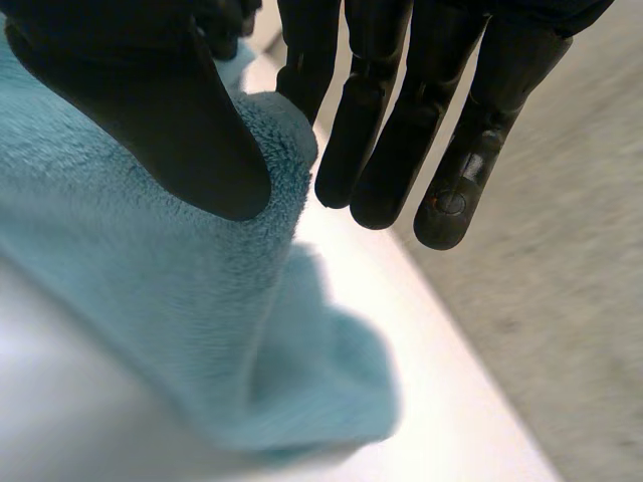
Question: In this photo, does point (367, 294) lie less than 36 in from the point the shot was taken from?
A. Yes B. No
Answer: A

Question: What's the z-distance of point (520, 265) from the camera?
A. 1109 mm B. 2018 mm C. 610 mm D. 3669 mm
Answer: C

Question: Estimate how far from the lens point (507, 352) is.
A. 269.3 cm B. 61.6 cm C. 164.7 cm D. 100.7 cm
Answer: B

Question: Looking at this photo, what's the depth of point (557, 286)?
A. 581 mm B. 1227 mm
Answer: A

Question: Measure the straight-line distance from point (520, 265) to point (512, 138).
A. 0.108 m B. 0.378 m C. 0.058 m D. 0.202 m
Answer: D

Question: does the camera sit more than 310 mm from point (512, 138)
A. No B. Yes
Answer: B

